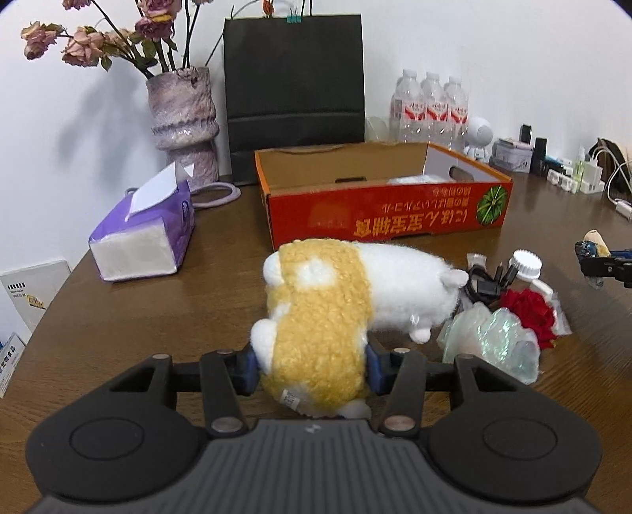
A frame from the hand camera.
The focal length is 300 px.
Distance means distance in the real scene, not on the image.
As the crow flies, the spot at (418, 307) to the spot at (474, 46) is 788 millimeters.
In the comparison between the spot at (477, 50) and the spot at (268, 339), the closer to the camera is the spot at (268, 339).
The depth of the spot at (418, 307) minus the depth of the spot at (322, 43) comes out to -269 millimeters.
